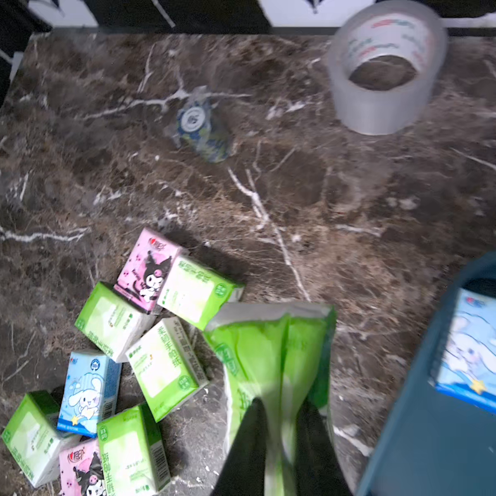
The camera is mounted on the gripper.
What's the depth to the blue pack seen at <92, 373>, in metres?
0.287 m
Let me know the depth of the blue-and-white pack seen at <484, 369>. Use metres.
0.196 m
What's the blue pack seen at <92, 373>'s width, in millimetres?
55 mm
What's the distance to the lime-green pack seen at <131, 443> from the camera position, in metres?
0.260 m
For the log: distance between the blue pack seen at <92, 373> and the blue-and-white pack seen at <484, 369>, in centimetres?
35.0 cm
